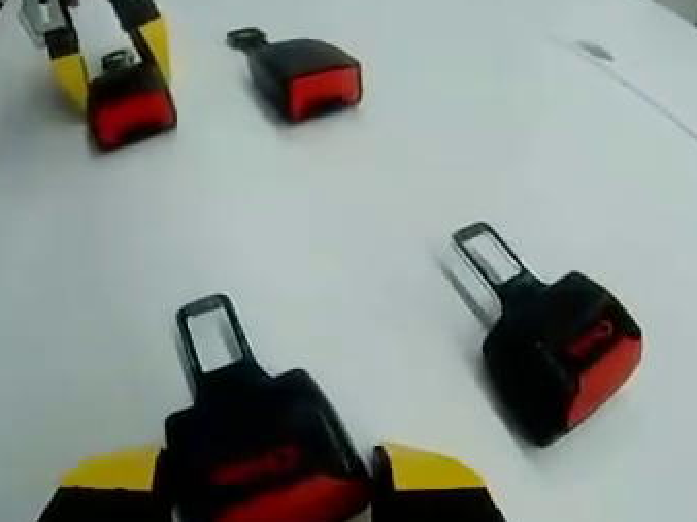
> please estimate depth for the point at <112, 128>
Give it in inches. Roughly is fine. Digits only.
8
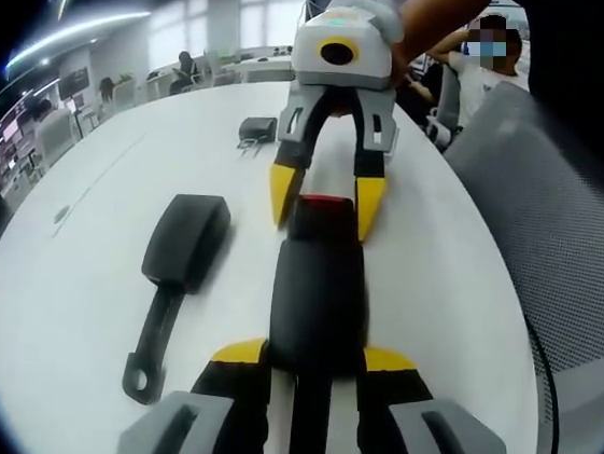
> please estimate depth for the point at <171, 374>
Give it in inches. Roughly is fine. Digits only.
4
